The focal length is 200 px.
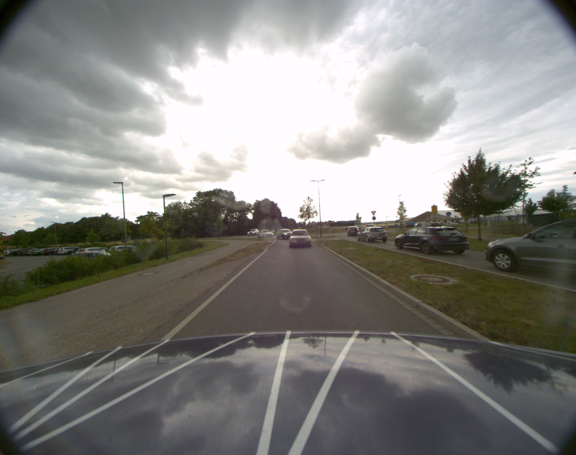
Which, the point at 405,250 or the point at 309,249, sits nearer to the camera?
the point at 405,250

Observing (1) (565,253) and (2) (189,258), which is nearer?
(1) (565,253)

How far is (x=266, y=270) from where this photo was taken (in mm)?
7979

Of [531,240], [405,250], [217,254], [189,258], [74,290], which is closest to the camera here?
[531,240]

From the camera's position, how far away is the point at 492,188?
1440cm

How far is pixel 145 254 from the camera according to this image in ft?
46.9

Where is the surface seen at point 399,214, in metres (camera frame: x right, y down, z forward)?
(18.65, -2.67, 34.30)

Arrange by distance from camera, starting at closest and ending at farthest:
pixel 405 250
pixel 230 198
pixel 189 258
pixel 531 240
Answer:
pixel 531 240 < pixel 405 250 < pixel 189 258 < pixel 230 198

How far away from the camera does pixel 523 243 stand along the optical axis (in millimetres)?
5733

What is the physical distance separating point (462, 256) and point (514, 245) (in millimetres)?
4498

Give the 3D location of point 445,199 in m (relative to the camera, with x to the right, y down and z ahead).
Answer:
(13.01, -2.50, 16.89)

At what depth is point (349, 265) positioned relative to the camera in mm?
8086

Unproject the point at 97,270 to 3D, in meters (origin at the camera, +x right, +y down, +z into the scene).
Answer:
(-10.85, 2.31, 11.46)

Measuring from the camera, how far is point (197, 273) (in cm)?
857

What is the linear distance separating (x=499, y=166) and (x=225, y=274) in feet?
66.5

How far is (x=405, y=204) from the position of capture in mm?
34104

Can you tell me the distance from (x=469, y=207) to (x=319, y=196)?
16825 mm

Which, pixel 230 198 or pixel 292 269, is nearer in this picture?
pixel 292 269

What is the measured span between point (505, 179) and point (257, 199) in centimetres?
6763

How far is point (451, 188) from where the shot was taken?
653 inches

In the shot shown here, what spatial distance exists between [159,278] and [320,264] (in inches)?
261

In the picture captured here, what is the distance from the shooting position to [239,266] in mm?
9830

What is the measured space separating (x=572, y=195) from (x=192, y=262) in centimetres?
5399
